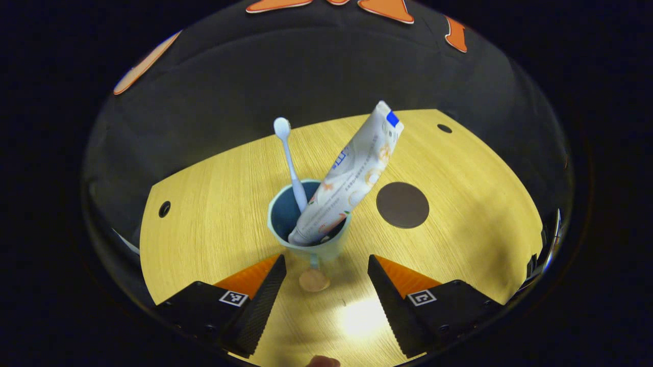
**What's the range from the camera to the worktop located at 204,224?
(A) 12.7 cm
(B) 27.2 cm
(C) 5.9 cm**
B

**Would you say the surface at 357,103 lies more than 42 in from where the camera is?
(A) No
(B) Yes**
A

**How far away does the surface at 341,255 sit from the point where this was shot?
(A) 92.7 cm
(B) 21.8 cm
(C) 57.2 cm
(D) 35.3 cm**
B

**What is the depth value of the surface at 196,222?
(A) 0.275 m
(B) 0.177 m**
A

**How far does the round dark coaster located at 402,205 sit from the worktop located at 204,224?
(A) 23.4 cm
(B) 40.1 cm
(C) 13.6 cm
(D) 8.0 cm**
B

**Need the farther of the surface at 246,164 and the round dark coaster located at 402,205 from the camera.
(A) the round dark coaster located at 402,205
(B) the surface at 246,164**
B

